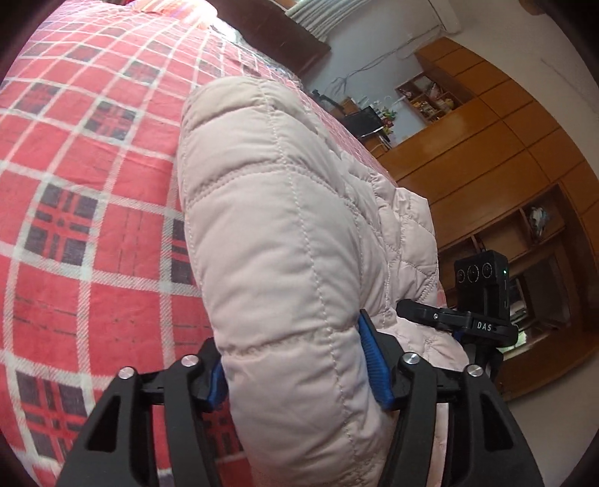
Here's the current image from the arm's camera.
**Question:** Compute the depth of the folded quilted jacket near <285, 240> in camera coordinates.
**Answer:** The depth at the folded quilted jacket near <285, 240> is 80 millimetres.

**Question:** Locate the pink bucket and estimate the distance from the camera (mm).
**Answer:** I don't see the pink bucket anywhere in the frame.

